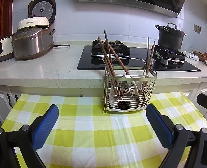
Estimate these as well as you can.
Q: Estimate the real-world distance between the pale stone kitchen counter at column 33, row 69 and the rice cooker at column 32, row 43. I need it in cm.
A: Roughly 18.9 centimetres.
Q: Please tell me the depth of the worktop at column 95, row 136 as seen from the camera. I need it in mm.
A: Roughly 278 millimetres.
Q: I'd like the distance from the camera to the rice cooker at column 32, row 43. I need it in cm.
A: Roughly 46.8 centimetres.
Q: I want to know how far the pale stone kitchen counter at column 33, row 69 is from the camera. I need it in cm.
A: Roughly 41.0 centimetres.
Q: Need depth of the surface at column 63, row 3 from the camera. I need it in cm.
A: Roughly 64.7 centimetres.
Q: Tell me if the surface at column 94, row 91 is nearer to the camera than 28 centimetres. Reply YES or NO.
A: NO.
